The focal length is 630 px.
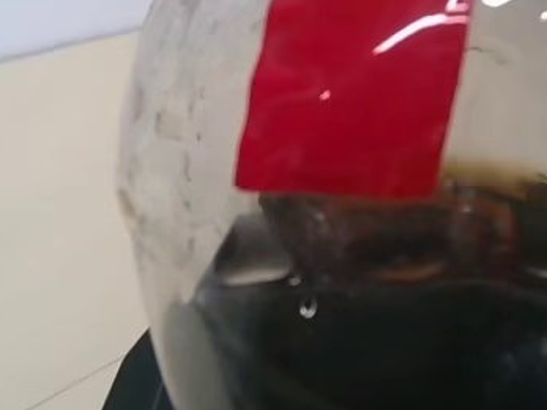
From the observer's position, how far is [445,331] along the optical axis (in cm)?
7.9

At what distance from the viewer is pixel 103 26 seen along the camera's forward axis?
2.047 ft

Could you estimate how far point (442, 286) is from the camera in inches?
3.57

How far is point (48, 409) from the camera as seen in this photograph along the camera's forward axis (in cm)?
24.4

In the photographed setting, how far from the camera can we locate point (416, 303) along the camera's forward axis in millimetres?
84
